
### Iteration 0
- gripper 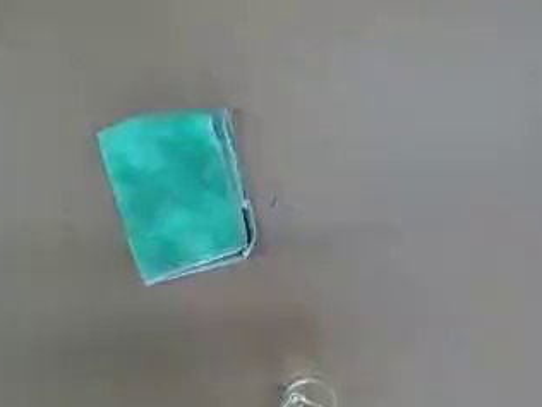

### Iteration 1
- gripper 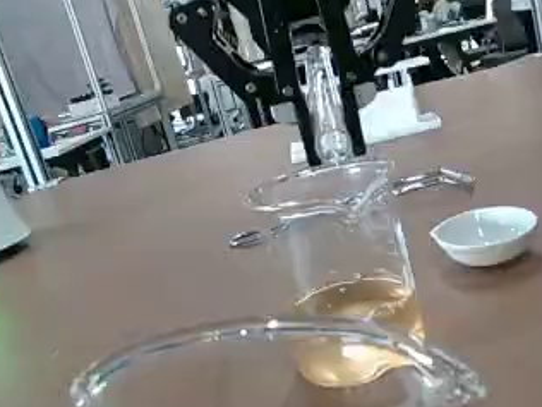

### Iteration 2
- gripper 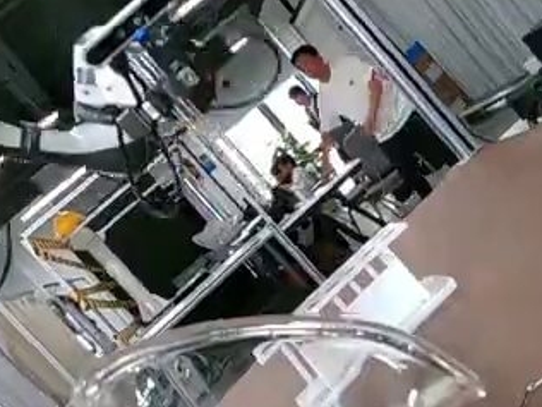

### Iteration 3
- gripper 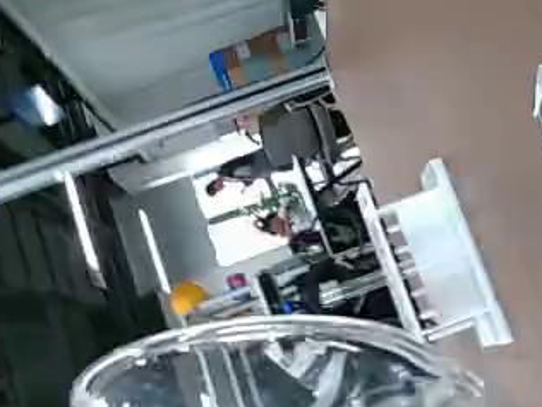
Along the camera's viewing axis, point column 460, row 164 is 67.2 cm out.
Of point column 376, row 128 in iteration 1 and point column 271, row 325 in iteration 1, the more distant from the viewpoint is point column 376, row 128 in iteration 1.
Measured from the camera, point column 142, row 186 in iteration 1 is 111.5 cm away.
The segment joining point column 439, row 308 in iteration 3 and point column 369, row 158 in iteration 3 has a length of 49.5 cm.
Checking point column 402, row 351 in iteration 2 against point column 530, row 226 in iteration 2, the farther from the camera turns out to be point column 530, row 226 in iteration 2.
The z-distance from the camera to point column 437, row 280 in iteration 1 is 42.3 cm.
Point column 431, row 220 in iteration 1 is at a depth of 54.5 cm.
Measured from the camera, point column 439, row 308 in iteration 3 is 73.1 cm away.
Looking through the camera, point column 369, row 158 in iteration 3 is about 118.4 cm away.
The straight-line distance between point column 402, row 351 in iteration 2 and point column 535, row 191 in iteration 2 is 70.5 cm.
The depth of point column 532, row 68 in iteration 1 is 123.7 cm.
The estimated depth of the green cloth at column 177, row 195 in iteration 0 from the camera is 61.4 cm.
